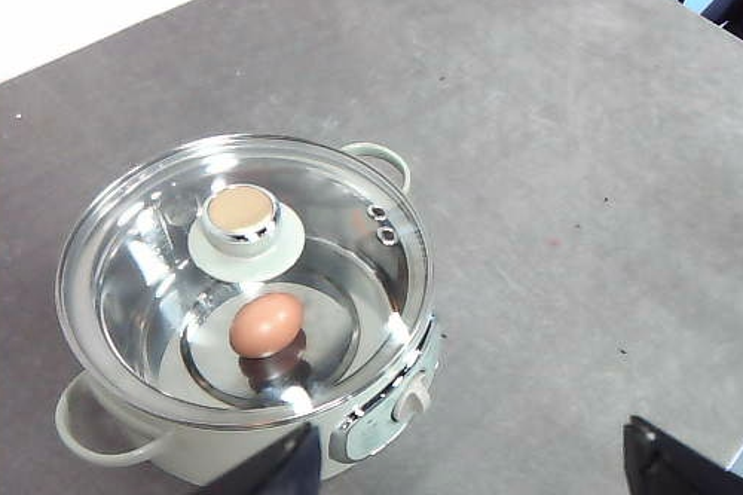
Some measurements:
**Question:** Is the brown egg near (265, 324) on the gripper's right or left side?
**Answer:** The answer is left.

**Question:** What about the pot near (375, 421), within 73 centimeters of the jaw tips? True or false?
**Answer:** true

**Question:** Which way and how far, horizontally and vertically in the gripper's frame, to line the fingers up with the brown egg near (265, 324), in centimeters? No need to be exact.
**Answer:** It's 15 centimeters left and 11 centimeters down in the gripper's frame.

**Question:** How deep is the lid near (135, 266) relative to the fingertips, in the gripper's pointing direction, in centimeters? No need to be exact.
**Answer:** Around 35 centimeters forward.

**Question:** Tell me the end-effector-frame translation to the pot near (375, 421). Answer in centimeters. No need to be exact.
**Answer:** Measured from the fingertips in gripper coordinates, the pot near (375, 421) lies 6 centimeters left, 16 centimeters down and 27 centimeters forward.

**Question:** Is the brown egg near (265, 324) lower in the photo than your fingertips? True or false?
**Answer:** False.

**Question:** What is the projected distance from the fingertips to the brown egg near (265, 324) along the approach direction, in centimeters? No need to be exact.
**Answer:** About 34 centimeters.

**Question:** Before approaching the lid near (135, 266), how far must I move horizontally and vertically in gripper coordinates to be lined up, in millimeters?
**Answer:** Aligning the claw with the lid near (135, 266) in the gripper frame takes 239 millimeters left and 71 millimeters down.

